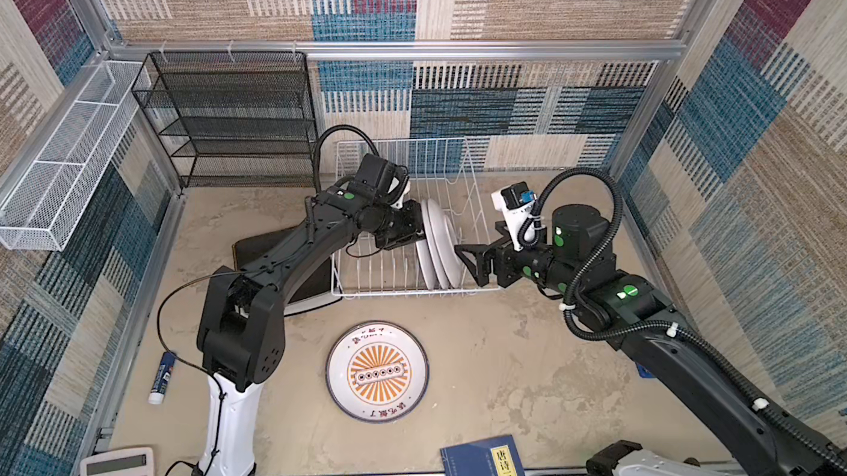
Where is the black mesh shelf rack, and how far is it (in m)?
(209, 110), 1.097 m
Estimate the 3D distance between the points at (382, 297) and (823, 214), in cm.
73.6
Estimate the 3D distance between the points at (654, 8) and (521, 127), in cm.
36.3
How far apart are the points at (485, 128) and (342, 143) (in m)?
0.368
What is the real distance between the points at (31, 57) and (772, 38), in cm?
122.6
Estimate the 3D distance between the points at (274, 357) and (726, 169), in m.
0.888
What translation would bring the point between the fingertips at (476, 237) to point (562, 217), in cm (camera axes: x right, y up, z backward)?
7.0, 3.1, 18.1
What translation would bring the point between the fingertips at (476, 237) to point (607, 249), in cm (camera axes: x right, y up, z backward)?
11.7, -0.8, 20.0
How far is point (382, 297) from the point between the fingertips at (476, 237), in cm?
29.8
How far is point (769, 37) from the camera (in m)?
0.760
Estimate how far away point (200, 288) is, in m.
1.024
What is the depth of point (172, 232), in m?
1.157
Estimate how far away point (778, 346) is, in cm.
76.4
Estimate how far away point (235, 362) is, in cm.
53.8
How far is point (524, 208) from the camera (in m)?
0.637
